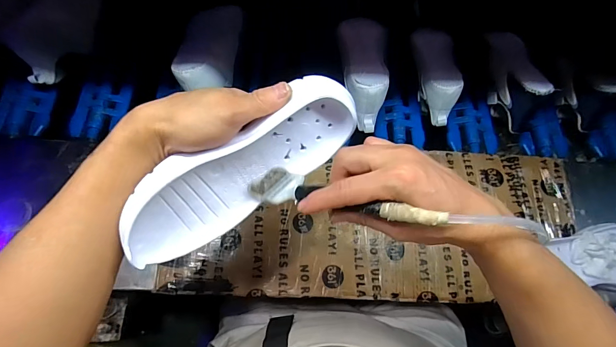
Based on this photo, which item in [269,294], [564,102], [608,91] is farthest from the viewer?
[564,102]

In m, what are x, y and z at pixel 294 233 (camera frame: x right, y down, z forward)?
(-0.021, 0.094, 0.532)

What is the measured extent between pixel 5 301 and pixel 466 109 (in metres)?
0.707

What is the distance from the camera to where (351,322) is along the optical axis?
479 mm

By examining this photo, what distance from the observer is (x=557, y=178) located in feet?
1.940

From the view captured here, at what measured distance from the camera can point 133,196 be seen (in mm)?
277

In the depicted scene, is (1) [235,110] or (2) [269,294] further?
(2) [269,294]

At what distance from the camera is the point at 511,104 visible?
23.88 inches

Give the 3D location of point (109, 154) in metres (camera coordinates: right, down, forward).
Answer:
(-0.157, -0.015, 0.271)

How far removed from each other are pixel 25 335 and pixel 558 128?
853 millimetres

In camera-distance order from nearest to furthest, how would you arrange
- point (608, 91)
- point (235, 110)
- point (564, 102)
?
point (235, 110) → point (608, 91) → point (564, 102)

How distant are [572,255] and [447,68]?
368 mm

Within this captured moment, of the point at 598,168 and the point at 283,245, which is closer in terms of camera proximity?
the point at 283,245

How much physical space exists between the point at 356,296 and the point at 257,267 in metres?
0.154

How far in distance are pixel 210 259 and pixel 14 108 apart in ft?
1.628

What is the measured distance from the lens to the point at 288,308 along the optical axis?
0.601m

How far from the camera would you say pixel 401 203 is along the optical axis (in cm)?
25.6

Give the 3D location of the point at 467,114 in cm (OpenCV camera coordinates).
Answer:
(31.0, -11.4, 66.3)

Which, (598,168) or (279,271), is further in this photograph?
(598,168)

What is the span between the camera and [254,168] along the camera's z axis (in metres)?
0.332

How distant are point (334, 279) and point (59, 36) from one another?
64.3 cm

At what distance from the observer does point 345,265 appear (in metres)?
0.520

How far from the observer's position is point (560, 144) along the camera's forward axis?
67.3 cm
